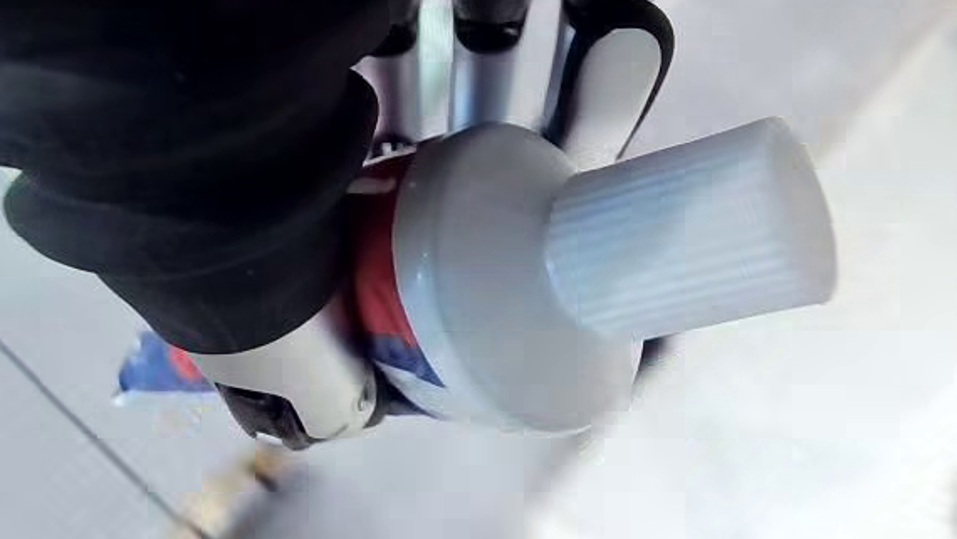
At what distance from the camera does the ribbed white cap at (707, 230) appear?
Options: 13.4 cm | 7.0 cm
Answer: 7.0 cm
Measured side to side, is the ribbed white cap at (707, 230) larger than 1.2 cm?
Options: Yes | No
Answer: Yes
